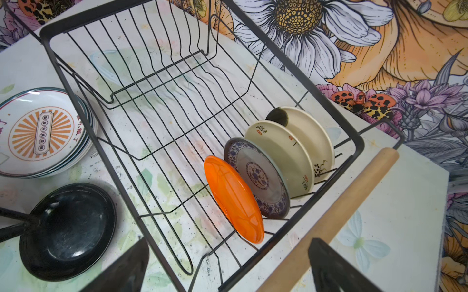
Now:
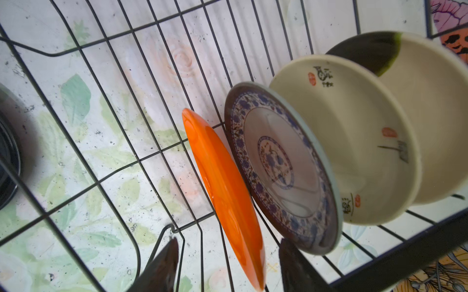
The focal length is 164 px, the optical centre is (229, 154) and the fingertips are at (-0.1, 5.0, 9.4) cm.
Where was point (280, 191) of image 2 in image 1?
[263, 191]
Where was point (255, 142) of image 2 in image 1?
[244, 169]
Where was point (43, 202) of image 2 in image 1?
[120, 254]
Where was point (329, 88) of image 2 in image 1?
[266, 132]
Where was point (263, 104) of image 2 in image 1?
[243, 146]
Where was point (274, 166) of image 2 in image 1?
[257, 178]
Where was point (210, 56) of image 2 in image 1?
[212, 141]
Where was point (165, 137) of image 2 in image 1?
[194, 189]
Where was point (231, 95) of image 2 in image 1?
[226, 146]
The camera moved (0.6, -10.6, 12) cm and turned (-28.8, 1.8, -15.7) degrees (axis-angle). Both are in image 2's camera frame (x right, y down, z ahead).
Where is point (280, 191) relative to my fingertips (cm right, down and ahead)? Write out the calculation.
Match in image 1: (263, 191)
Lens distortion: small
Corrected for the turn = (263, 191) rotated by (28.8, -1.8, 15.7) degrees = (258, 115)
Parallax in y = 115 - 191 = -76 px
Pixels from centre = 115 - 154 = -39 px
Depth = (focal length * move down - pixels from centre * move ahead) / parallax = (164 * (-10.6) - (-39) * 12) / (-76) = (-1738.4 - (-468)) / (-76) = -1270.4 / (-76) = 16.7 cm
Right of the camera ~ 5.2 cm
Down from the camera ~ 3.5 cm
From the fingertips = (right, down, depth) - fingertips = (5.2, 3.5, 16.7) - (-0.1, 5.0, 9.4) = (5.3, -1.5, 7.3) cm
Is that point where the fingertips would close? no
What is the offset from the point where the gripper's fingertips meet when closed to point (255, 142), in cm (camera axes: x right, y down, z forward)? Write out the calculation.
Match in image 1: (244, 169)
Lens distortion: small
Corrected for the turn = (244, 169) rotated by (28.8, -1.8, 15.7) degrees = (247, 87)
Parallax in y = 87 - 142 = -55 px
Pixels from centre = 87 - 154 = -67 px
Depth = (focal length * move down - pixels from centre * move ahead) / parallax = (164 * (-10.6) - (-67) * 12) / (-55) = (-1738.4 - (-804)) / (-55) = -934.4 / (-55) = 17.0 cm
Right of the camera = (x - centre x) * depth / focal length = (255 - 229) * 17.0 / 164 = 2.7 cm
Down from the camera = (y - centre y) * depth / focal length = (142 - 154) * 17.0 / 164 = -1.2 cm
From the fingertips = (right, down, depth) - fingertips = (2.7, -1.2, 17.0) - (-0.1, 5.0, 9.4) = (2.8, -6.2, 7.6) cm
Is that point where the fingertips would close? no
